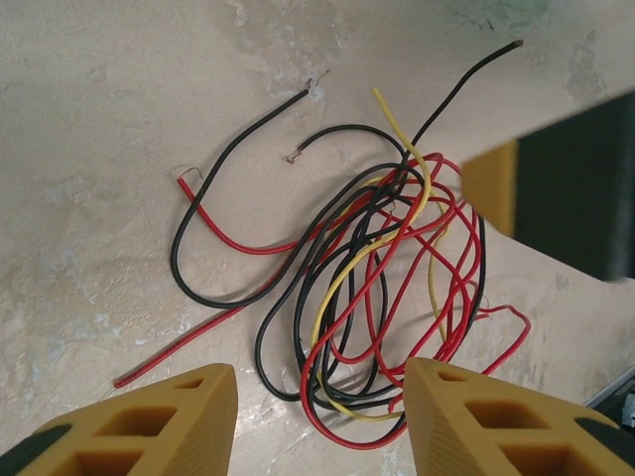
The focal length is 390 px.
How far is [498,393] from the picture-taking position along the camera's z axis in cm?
7.2

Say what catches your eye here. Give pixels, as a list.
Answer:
- cables [377, 257]

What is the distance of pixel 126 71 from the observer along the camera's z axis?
0.19 metres

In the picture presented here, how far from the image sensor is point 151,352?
0.615 ft

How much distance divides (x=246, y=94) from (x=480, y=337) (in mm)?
254

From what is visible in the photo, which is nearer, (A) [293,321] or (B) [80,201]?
(B) [80,201]

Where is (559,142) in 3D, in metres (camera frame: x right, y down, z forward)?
(0.079, -0.030, 0.122)

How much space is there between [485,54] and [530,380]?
294 millimetres

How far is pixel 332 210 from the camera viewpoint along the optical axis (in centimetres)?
24.7

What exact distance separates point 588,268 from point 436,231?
0.17m

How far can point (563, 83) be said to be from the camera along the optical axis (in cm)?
41.3

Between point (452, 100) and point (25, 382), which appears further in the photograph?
point (452, 100)

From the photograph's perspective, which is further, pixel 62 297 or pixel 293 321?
pixel 293 321

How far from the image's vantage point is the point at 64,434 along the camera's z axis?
6.1 centimetres

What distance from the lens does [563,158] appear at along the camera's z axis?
122 millimetres

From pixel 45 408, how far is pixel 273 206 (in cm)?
14.4

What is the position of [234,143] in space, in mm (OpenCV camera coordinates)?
(-44, -51, 215)

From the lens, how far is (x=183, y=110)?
0.20 m
